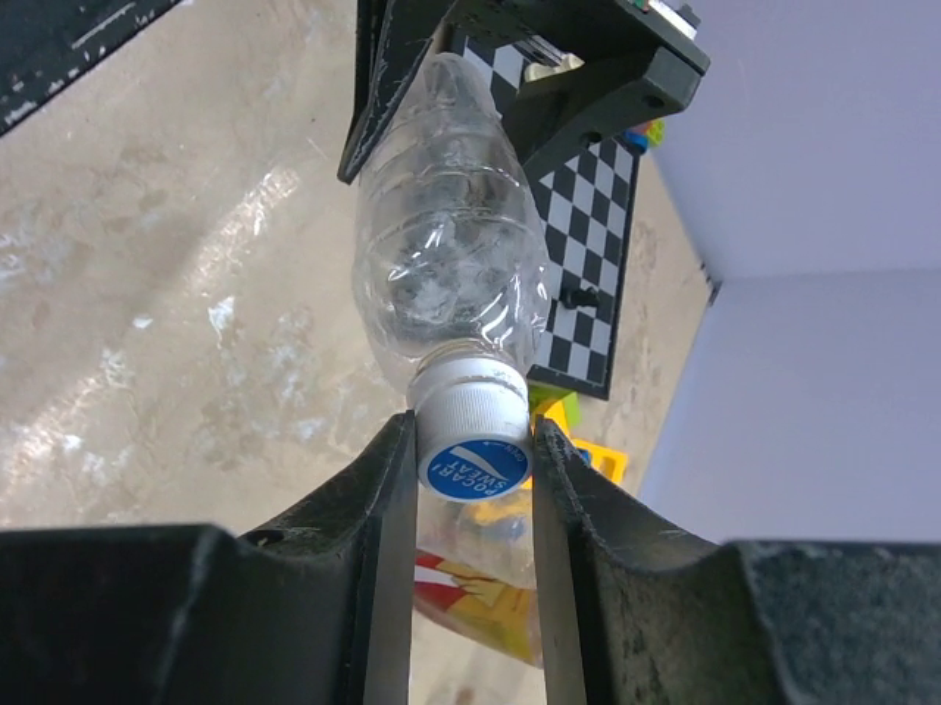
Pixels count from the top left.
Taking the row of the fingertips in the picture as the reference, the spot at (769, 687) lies below it.
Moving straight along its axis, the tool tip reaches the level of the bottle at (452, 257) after 0.049 meters.
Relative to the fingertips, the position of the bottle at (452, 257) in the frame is higher.
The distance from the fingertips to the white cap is 0.013 meters.
